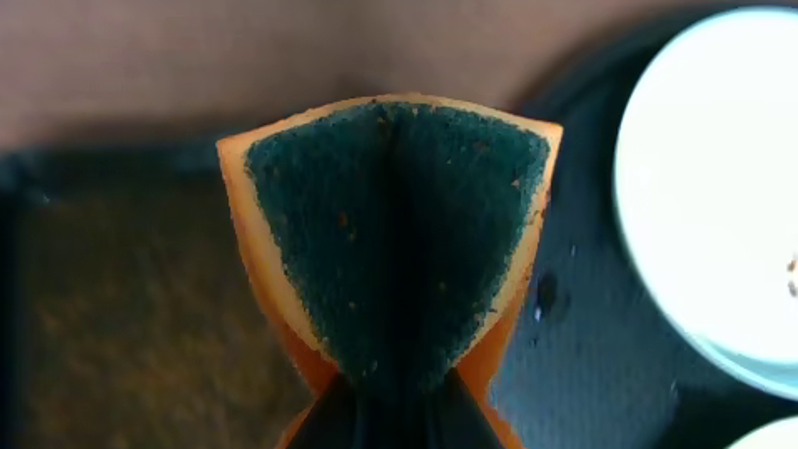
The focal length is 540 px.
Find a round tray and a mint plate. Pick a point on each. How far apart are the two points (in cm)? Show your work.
Round tray: pixel (590, 338), depth ≈ 24.8 cm
Mint plate: pixel (767, 196), depth ≈ 27.1 cm
Gap in the image plane ≈ 11.7 cm
Depth gap = 27.1 - 24.8 = 2.3 cm
Distance = √(gap in the image plane² + depth gap²) = √(11.7² + 2.3²) = 11.9 cm
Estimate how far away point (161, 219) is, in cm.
23.8
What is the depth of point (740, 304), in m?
0.26
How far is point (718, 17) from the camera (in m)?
0.27
